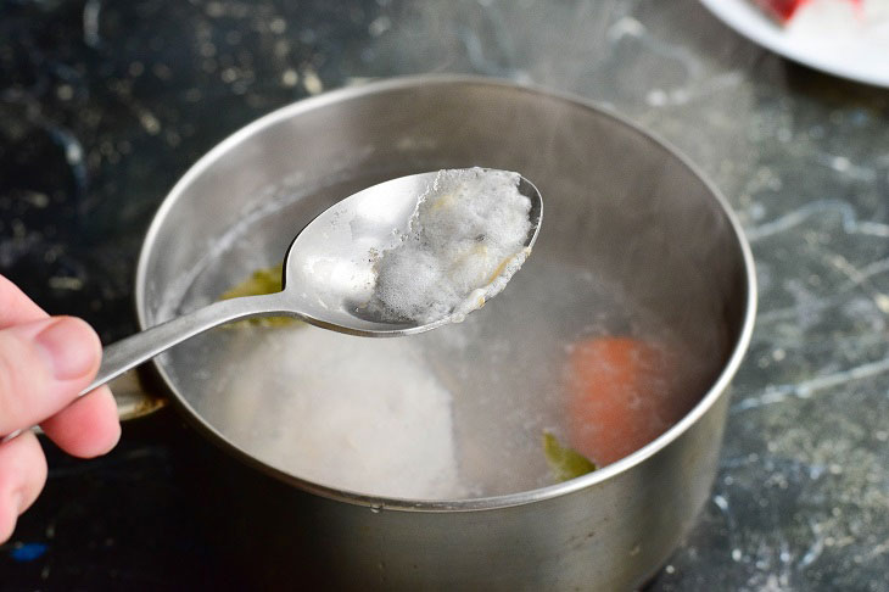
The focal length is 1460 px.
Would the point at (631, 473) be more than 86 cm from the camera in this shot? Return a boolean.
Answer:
false
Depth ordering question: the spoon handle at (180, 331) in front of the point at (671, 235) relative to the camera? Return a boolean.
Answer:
true
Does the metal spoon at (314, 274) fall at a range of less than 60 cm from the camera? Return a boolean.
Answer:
true
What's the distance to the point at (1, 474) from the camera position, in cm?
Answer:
34.1 cm, roughly.
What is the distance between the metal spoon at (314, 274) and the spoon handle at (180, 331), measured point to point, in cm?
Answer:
About 5.4 cm.
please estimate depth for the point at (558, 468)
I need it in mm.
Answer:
The depth is 429 mm.
